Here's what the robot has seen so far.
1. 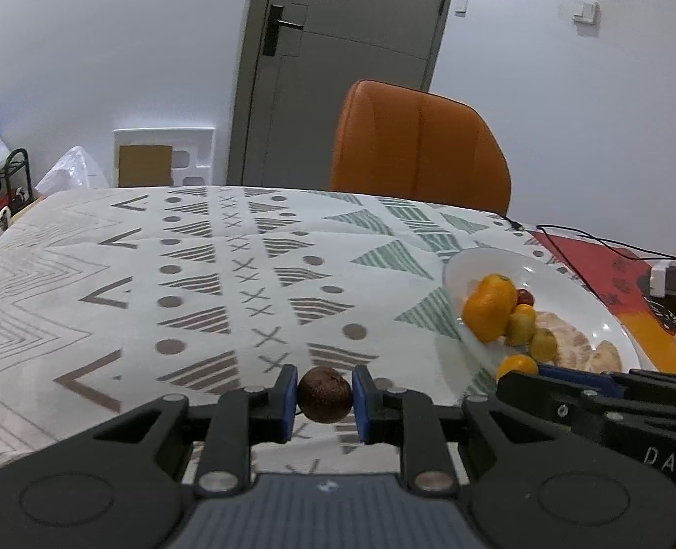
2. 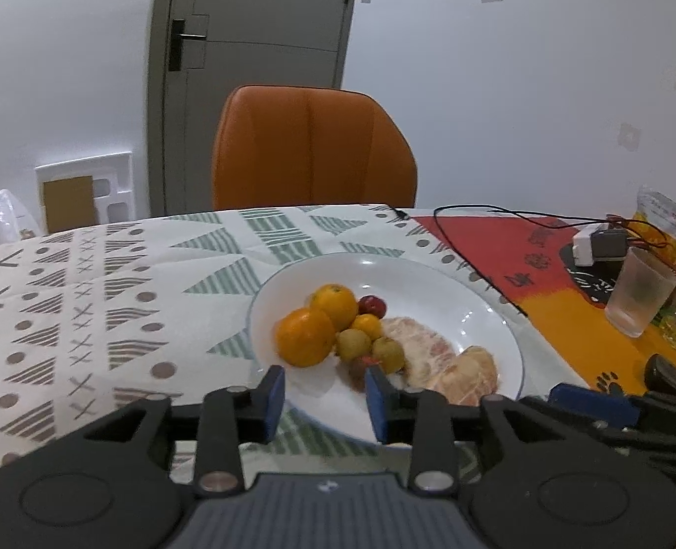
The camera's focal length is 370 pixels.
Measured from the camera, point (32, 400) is 0.17 m away.
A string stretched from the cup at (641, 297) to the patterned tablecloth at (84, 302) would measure 0.62 m.
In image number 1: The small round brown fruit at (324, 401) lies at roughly 0.13 m from the camera.
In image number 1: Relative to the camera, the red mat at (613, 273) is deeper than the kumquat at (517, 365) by 0.36 m.
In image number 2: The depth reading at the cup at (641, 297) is 0.35 m.
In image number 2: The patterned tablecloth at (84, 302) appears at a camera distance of 0.27 m.
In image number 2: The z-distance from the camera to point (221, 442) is 0.07 m.
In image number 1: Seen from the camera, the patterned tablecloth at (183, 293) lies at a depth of 0.25 m.
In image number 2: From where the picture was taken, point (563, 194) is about 0.77 m away.
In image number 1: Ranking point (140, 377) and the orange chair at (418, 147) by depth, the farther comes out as the orange chair at (418, 147).
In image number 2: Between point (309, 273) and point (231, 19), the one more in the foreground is point (309, 273).
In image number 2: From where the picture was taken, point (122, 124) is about 1.25 m away.
